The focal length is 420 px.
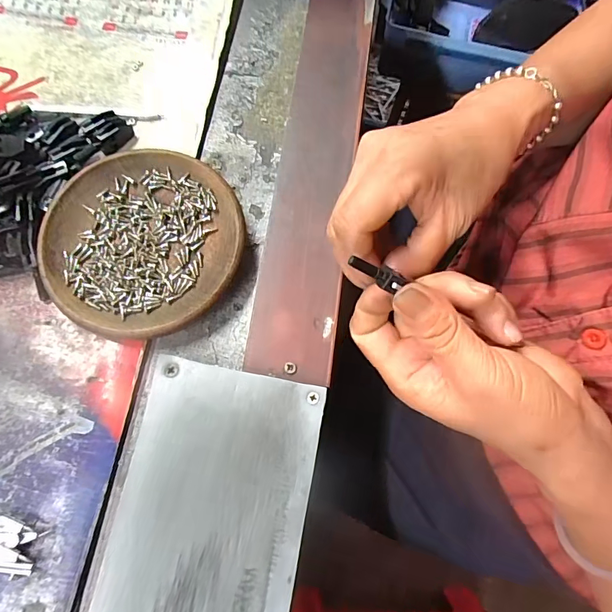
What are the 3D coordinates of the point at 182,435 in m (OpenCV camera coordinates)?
(-0.066, 0.069, 0.222)

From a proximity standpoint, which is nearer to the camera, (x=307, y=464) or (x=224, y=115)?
(x=307, y=464)

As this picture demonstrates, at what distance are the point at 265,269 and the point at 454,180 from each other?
11.7 cm

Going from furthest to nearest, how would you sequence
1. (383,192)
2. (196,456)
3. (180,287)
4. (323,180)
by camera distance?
(323,180) → (180,287) → (196,456) → (383,192)

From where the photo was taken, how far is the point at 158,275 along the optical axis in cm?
24.4

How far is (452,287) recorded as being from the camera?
0.204 m

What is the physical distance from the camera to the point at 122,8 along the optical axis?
0.306 meters

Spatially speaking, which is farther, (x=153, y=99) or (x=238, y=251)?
(x=153, y=99)

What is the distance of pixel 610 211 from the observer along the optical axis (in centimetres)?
23.1

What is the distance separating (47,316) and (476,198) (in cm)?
24.9

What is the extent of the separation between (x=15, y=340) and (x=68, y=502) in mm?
94

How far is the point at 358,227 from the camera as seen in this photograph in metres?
0.206

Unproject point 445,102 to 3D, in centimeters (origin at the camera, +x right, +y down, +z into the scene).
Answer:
(17.5, -25.5, 52.4)

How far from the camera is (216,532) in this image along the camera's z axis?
210 mm

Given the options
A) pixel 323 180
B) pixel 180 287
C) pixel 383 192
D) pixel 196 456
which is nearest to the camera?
pixel 383 192

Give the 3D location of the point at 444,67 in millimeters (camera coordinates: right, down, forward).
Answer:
(156, -269, 470)

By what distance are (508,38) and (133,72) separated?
19.14 inches

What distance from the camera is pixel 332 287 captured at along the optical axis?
0.251 meters

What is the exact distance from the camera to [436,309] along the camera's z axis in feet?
0.623

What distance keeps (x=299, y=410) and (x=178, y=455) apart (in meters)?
0.068

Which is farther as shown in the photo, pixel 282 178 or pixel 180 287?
pixel 282 178

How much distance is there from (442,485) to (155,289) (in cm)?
25.0

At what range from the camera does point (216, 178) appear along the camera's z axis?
0.828 ft
